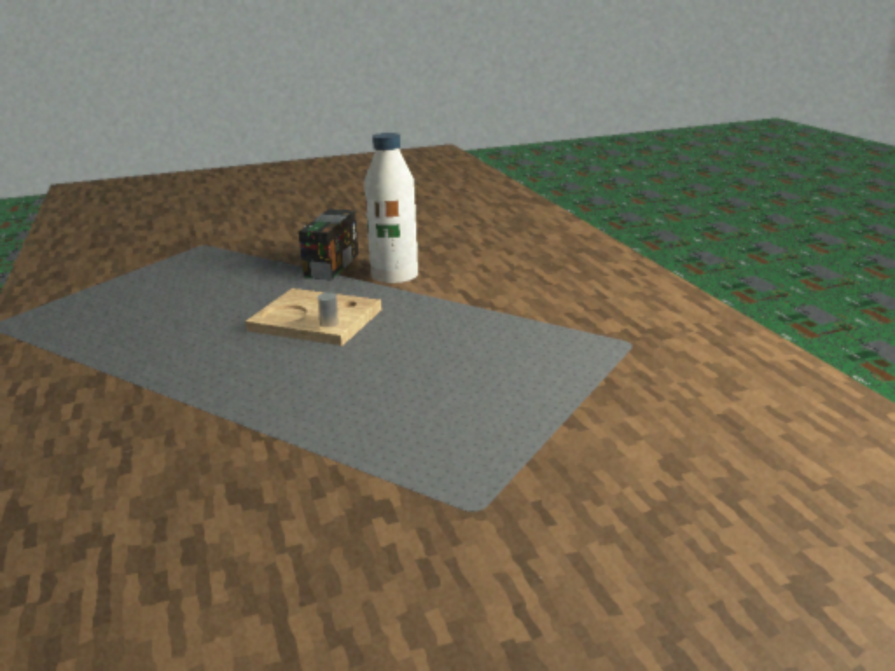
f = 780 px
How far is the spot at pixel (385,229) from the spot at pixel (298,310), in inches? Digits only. 5.3
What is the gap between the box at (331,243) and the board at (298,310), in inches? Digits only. 2.2
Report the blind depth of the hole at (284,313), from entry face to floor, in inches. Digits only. 0.2
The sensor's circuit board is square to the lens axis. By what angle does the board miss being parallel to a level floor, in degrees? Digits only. 64
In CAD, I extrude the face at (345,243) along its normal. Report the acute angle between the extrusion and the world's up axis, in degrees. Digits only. 90
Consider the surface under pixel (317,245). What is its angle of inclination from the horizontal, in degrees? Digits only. 90
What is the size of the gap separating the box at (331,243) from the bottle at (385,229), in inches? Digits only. 1.5
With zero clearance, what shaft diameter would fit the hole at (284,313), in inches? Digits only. 1.7
